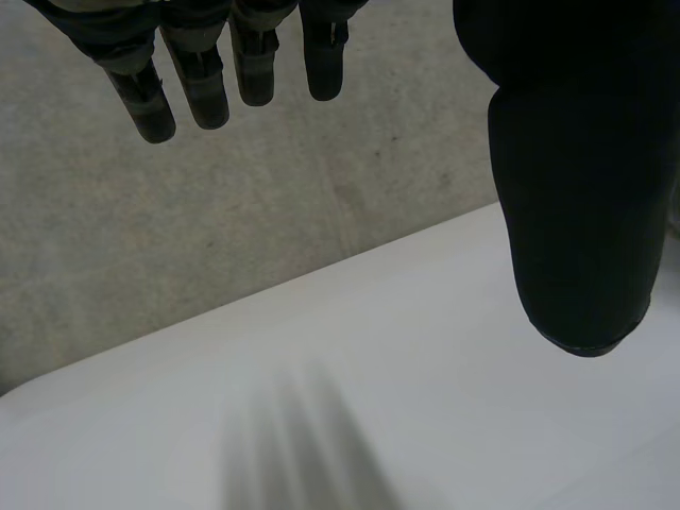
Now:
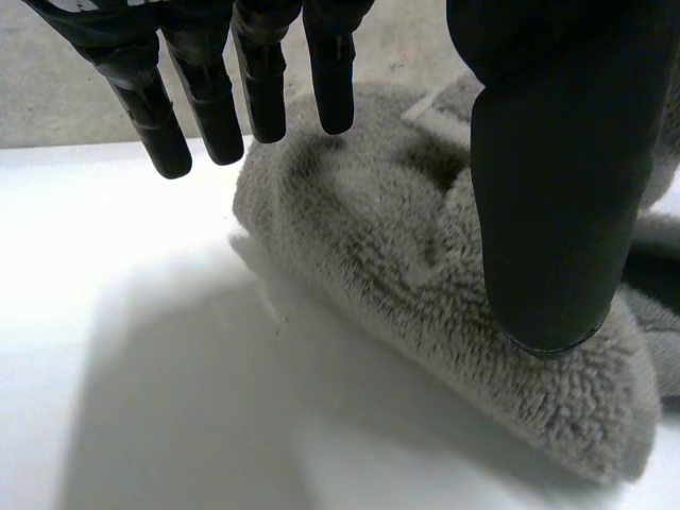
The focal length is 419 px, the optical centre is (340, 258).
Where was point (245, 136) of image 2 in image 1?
[418, 233]
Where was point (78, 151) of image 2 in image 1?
[295, 286]
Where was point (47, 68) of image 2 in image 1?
[260, 227]
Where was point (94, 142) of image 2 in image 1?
[300, 275]
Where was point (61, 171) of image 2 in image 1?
[297, 309]
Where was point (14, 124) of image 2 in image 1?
[243, 278]
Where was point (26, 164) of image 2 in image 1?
[268, 309]
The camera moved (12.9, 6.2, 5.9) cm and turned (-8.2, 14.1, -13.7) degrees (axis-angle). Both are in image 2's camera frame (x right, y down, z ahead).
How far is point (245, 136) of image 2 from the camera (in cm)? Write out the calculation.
Same point in image 1: (418, 233)
Lens distortion: small
Without the rotation = (418, 233) rotated by (8.2, -14.1, 13.7) degrees = (326, 180)
Shift in x = 326 − 245 = 81 px
Pixels from centre = 326 − 340 = -14 px
Depth = (focal length × move right − pixels from centre × move ahead) / shift = (419 × 12.9 − (-14) × 5.9) / 81 = (5405.1 − (-82.6)) / 81 = 5487.7 / 81 = 67.7 cm
